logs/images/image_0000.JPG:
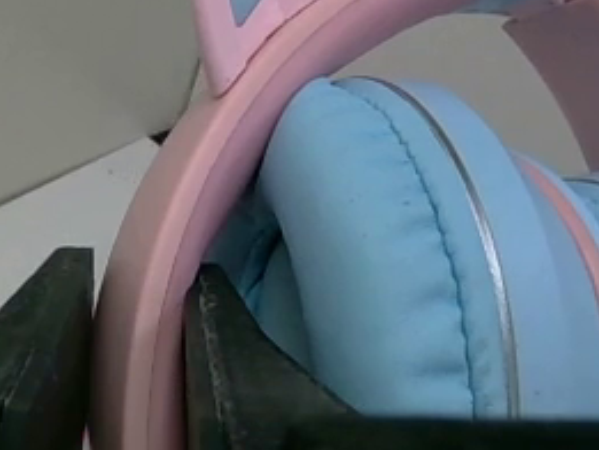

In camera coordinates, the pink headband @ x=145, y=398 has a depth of 12 cm.
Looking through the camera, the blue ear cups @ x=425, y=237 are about 12 cm away.
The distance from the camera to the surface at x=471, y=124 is 13 cm.
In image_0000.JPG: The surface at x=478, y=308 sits 12 cm from the camera.
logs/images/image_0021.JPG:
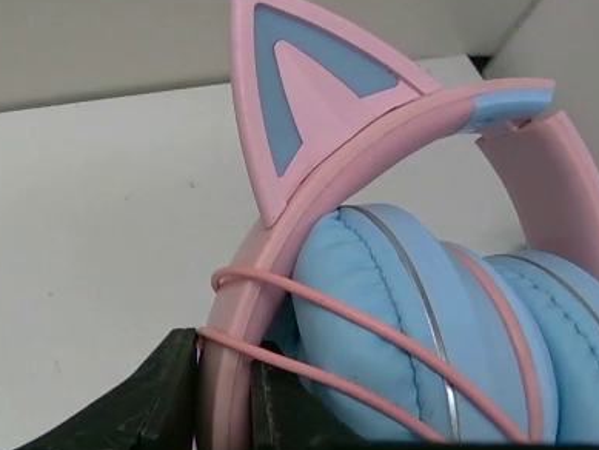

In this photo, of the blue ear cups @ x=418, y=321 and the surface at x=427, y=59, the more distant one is the surface at x=427, y=59.
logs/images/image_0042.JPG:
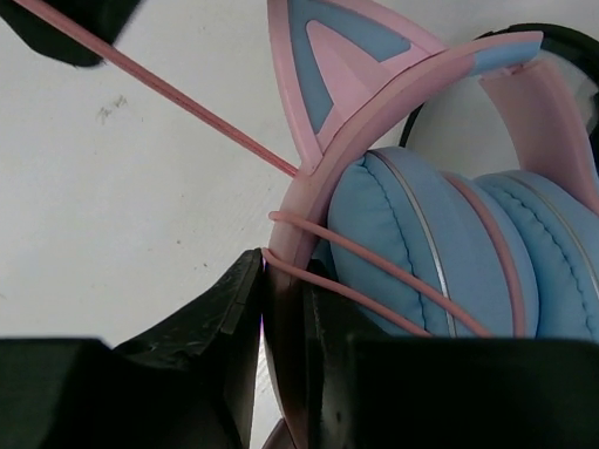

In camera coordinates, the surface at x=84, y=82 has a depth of 35 cm.
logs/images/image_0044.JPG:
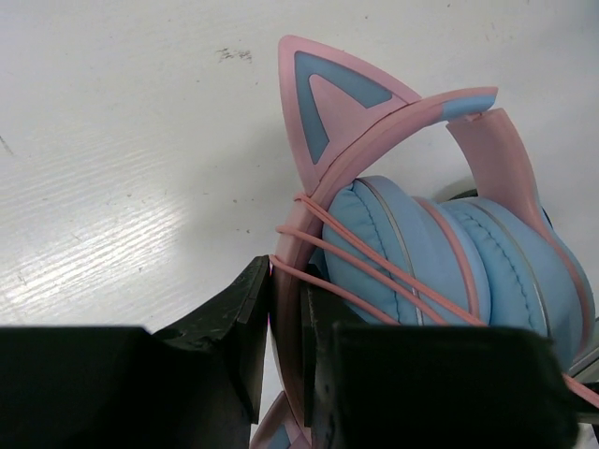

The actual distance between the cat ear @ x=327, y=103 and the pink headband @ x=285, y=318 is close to 7 cm.
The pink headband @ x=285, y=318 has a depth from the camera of 12 cm.
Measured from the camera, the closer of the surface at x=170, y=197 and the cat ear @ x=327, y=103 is the cat ear @ x=327, y=103.
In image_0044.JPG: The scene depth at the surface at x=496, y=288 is 12 cm.
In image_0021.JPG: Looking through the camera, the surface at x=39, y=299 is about 59 cm away.
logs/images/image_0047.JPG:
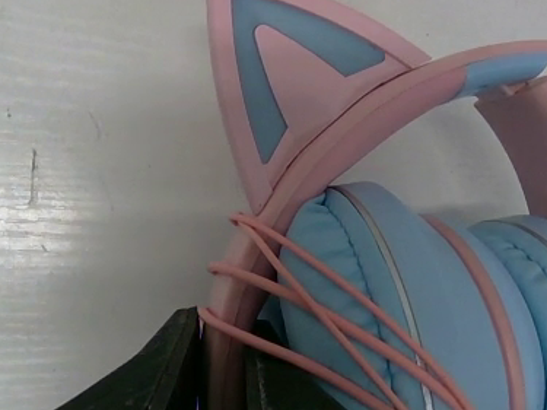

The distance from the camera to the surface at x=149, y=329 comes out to 18 cm.
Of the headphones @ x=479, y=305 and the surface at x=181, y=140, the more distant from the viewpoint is the surface at x=181, y=140.
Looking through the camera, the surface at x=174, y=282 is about 18 cm away.
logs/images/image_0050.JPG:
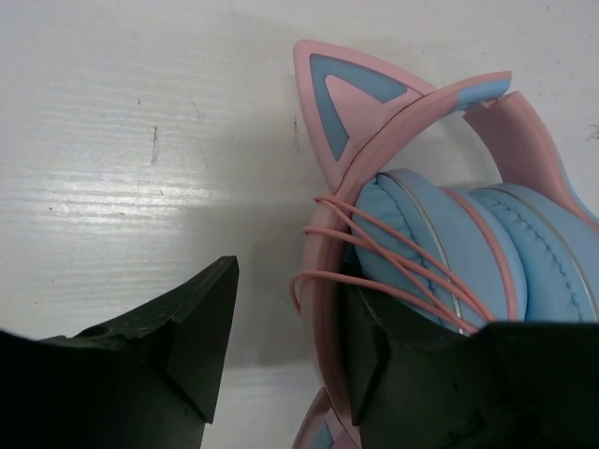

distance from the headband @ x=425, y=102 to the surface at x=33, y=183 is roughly 17 cm
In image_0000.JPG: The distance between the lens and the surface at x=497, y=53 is 91 cm.
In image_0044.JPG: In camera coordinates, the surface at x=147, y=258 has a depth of 28 cm.
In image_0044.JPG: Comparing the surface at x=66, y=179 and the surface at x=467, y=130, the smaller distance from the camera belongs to the surface at x=467, y=130.
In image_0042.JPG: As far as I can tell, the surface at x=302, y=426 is 12 cm from the camera.
